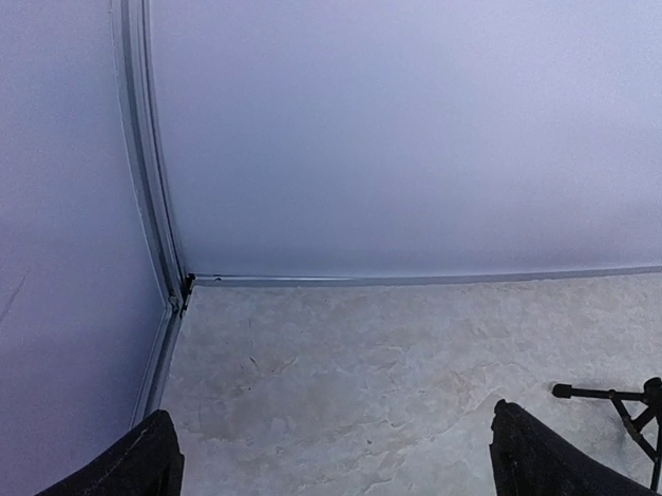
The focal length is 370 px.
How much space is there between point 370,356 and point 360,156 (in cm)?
21.9

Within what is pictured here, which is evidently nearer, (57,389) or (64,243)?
(57,389)

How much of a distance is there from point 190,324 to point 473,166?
385mm

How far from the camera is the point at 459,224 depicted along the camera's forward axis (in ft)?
1.551

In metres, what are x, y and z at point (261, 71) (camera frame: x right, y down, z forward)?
(-0.071, -0.181, 0.350)

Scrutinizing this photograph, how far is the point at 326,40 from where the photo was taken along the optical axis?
337mm

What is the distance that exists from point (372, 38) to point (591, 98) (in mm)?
299

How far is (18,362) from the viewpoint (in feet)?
0.563

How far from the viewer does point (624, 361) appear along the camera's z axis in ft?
1.197

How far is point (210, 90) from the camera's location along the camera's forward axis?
35.6 cm

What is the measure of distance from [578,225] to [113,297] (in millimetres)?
621

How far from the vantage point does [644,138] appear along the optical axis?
1.328 ft

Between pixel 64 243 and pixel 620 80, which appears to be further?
pixel 620 80

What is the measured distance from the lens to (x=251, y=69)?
1.141 feet

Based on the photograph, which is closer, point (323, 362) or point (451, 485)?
point (451, 485)

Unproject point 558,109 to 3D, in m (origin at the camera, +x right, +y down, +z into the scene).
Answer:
(0.283, -0.173, 0.384)

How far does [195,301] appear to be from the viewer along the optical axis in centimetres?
43.7

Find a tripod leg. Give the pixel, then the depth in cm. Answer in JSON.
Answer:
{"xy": [615, 400], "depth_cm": 28.6}
